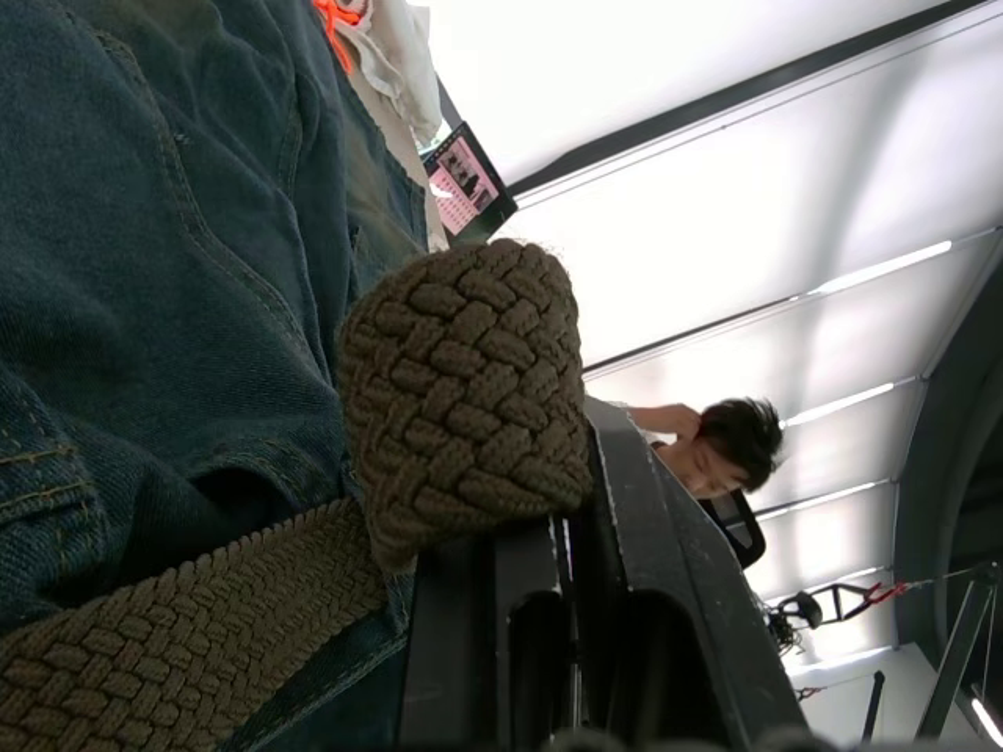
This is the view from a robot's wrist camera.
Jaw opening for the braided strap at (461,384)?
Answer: About 1 inch
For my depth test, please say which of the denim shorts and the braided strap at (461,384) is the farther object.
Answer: The denim shorts
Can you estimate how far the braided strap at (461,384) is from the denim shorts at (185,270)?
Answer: About 7 inches
